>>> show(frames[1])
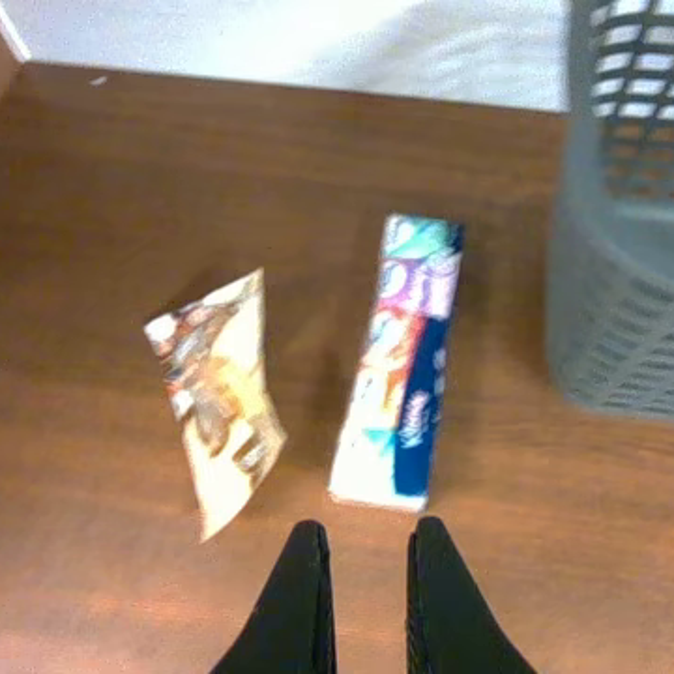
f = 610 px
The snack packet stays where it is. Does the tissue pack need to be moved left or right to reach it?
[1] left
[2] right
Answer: 1
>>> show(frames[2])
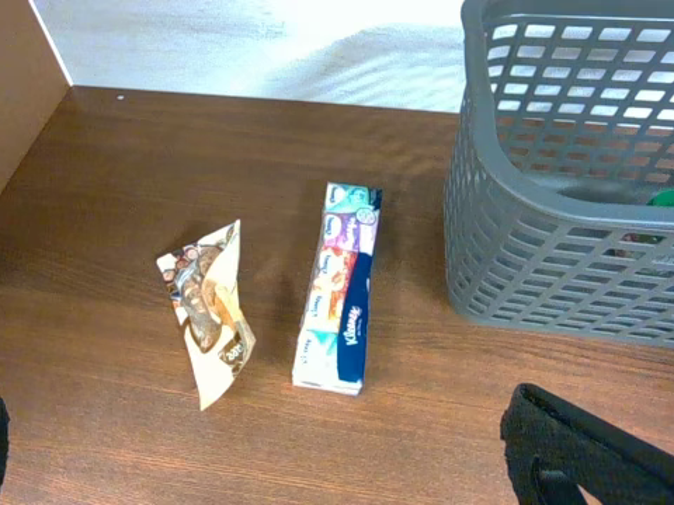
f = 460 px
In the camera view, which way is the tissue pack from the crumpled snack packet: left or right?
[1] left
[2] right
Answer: 2
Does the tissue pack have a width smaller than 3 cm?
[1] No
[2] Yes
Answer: 1
